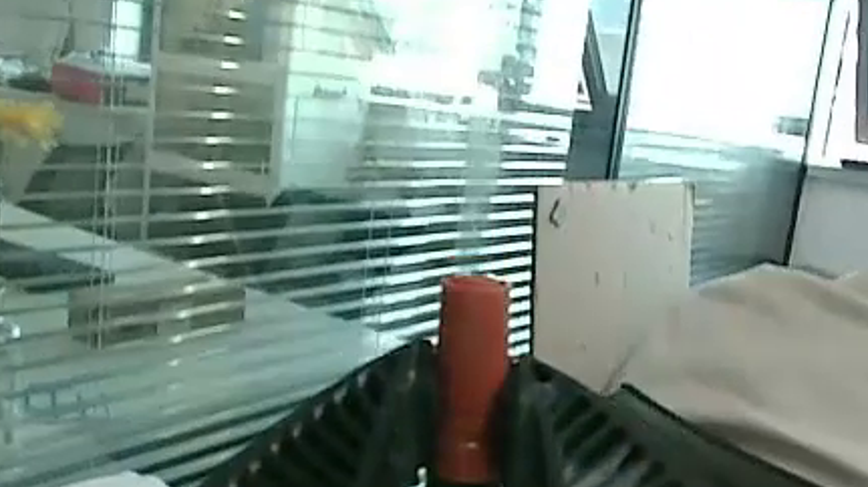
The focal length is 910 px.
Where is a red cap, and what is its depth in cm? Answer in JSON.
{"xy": [470, 371], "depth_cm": 13.0}
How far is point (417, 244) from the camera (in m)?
1.03
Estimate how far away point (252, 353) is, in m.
0.86
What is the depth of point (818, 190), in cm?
221.2
